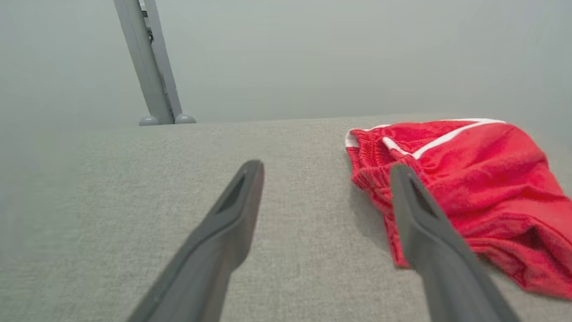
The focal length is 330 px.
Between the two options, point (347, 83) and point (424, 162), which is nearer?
point (424, 162)

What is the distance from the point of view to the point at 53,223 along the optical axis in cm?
24.7

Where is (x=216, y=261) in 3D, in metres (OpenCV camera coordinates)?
(-0.015, 0.022, 0.074)

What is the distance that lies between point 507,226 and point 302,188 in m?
0.147

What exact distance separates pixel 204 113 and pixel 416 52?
437mm

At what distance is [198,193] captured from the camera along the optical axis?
0.867 ft

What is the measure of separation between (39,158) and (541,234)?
42.2 centimetres

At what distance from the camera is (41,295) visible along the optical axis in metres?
0.197

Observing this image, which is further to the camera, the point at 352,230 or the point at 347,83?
the point at 347,83

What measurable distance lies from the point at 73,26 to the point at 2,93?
21.1cm

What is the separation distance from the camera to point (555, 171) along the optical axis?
26.7 centimetres

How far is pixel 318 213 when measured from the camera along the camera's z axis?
23.6cm

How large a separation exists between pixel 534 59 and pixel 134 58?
0.774 meters

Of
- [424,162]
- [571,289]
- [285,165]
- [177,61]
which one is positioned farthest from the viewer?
[177,61]

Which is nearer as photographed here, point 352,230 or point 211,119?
point 352,230

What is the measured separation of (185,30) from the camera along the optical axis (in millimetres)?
584

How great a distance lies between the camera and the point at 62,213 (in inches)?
10.04

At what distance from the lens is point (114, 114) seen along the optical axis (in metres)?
0.675

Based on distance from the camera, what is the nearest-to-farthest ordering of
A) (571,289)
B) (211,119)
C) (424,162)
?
(571,289)
(424,162)
(211,119)

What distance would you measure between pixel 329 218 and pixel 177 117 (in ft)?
1.744

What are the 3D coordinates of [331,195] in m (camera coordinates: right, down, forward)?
(0.035, 0.027, 0.253)

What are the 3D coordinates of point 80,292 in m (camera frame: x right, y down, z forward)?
(-0.117, 0.075, 0.197)

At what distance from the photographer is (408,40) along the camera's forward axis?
1.886ft
